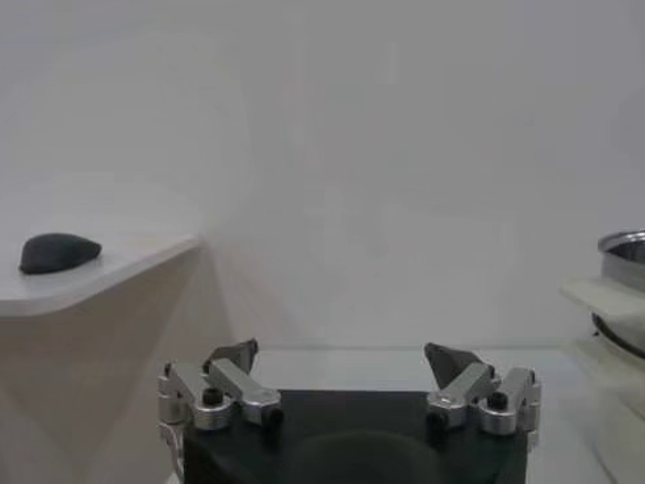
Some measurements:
what depth is pixel <229, 251> at
Use centimetres. Reply in plain English. Depth: 71.3 centimeters.
how far is it pixel <573, 333> to pixel <125, 458>
Use centimetres. Reply in plain English. Estimated: 83.7 centimeters.
Pixel <419, 368> and pixel <229, 251>: distance? Use centimetres. Reply in plain English. Close to 35.1 centimeters.
Check: pixel <407, 241> nearer than 50 centimeters to camera? no
How far away does pixel <419, 368> sit from the point where this was shot? Use centimetres. Reply in plain English. It's 63.6 centimeters away.
What is the depth value of pixel <581, 20>? Use centimetres. Reply in plain English. That's 58.9 centimeters.
Less than 200 centimeters between the lens and pixel <125, 458>? yes
